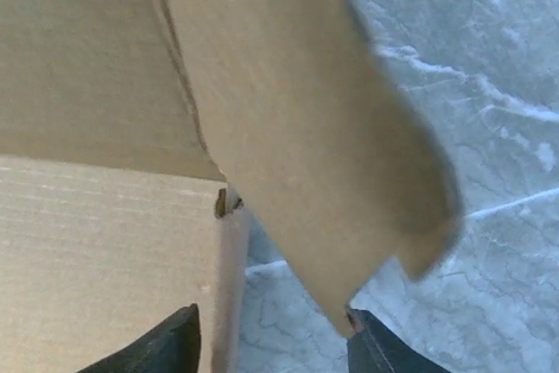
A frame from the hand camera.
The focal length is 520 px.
from the fingertips, is the box at (31, 115) under 5 cm away
(yes/no) no
